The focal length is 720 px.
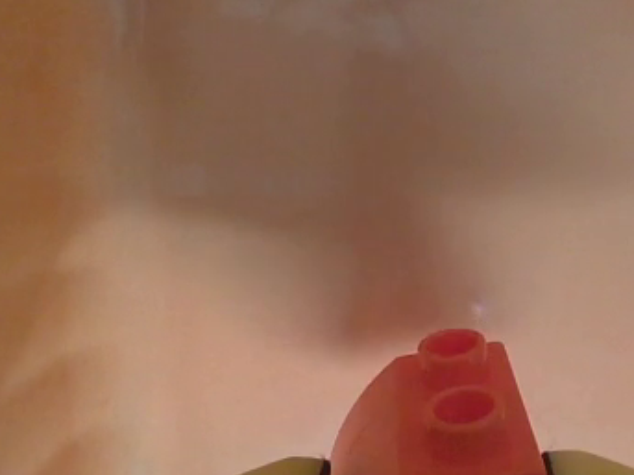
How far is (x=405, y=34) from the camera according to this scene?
0.123m

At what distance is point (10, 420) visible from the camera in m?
0.122

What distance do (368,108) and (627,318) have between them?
2.47 inches

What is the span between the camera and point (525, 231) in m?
0.129

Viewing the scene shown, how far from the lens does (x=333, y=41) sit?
12.4 centimetres

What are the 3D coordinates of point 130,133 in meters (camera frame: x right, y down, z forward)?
(-0.032, -0.018, 0.129)

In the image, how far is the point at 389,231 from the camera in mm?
130

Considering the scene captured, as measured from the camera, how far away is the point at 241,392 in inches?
5.43

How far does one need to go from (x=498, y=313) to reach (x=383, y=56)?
5.1 cm

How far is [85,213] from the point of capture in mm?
130

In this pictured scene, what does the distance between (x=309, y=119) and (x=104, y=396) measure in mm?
63

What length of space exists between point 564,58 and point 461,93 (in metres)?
0.019

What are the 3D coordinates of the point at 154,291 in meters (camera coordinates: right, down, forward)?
(-0.029, 0.010, 0.134)

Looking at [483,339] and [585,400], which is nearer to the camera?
[483,339]

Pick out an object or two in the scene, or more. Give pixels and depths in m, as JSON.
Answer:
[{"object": "orange brick", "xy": [459, 411], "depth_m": 0.087}, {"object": "orange tub", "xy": [376, 60], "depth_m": 0.125}]

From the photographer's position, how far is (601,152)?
0.410 feet
